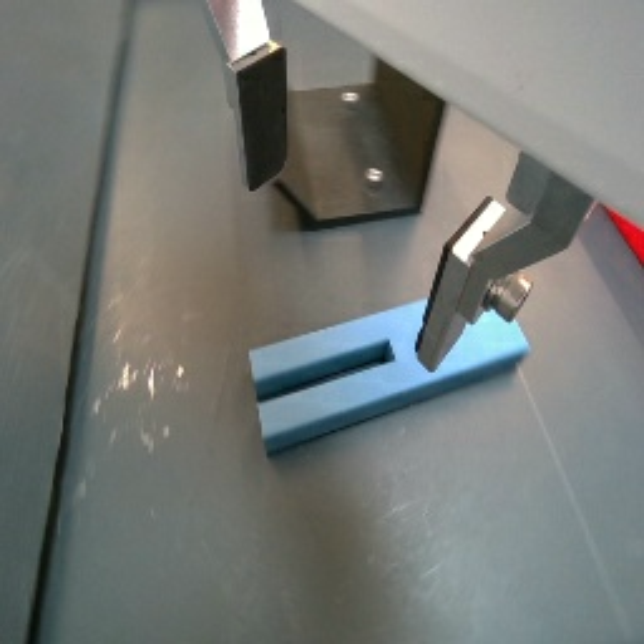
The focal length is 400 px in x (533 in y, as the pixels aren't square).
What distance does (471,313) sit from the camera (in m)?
0.112

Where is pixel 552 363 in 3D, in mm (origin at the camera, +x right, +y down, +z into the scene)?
(140, 17, 231)

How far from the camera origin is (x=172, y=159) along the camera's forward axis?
30.2 cm

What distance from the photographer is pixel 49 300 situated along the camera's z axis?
21.4 cm

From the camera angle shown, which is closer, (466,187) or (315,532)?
(315,532)

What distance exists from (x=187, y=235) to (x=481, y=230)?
210 millimetres

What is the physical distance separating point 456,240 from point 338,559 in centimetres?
12.6

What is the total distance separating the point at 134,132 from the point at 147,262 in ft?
0.364

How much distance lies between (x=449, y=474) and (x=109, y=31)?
0.397m

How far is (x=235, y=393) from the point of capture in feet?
0.712

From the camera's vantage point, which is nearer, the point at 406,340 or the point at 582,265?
the point at 406,340

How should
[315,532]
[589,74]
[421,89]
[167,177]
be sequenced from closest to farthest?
1. [589,74]
2. [315,532]
3. [421,89]
4. [167,177]

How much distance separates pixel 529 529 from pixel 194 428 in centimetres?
17.1

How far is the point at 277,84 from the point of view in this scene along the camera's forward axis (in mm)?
132

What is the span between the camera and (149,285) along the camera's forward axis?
24.8 cm

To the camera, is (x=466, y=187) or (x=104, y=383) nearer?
(x=104, y=383)

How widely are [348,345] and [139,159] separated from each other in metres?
0.205

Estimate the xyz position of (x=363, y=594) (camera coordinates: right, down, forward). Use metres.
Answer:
(0.022, 0.091, 0.175)

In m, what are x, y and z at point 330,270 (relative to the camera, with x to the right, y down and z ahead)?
(0.011, -0.026, 0.258)

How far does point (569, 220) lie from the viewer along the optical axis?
0.277 ft

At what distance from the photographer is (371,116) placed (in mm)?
319

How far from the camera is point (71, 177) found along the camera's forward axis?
25.9cm

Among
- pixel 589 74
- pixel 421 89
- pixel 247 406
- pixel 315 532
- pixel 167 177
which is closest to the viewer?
pixel 589 74
